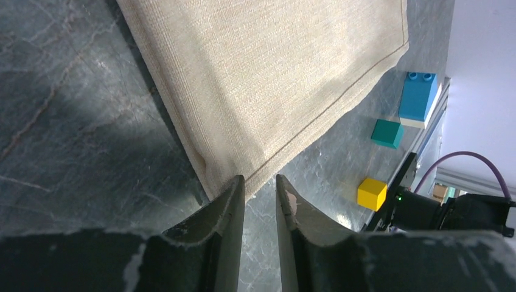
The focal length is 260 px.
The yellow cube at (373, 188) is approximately 4 cm in width.
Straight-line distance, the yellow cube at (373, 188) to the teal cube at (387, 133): 7 cm.
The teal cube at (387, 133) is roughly 3 cm across.
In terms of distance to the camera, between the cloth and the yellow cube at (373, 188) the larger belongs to the yellow cube.
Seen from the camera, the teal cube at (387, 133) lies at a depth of 29 cm.
